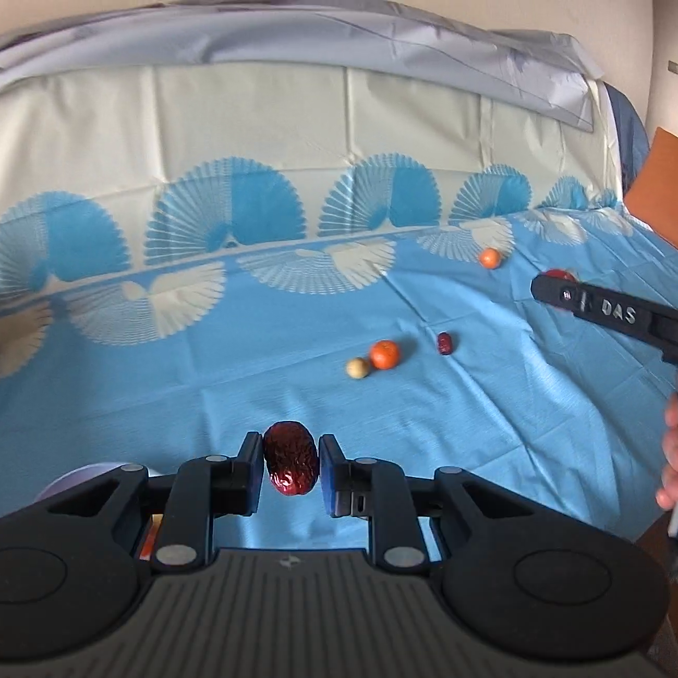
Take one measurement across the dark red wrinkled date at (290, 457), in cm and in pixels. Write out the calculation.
Physical size ~ 2.7 cm
Edge pixels: (286, 421), (295, 494)
Apparent size = sqrt((295 - 286)**2 + (494 - 421)**2) = 74 px
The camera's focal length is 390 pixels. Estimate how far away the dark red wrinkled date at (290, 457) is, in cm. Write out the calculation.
Distance from the camera = focal length * physical size / apparent size = 390 * 2.7 / 74 = 14.2 cm
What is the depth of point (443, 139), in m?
0.633
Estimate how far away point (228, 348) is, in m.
0.494
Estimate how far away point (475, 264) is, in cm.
62.0
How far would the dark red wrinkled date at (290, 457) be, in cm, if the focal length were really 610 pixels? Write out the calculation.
Distance from the camera = focal length * physical size / apparent size = 610 * 2.7 / 74 = 22.3 cm
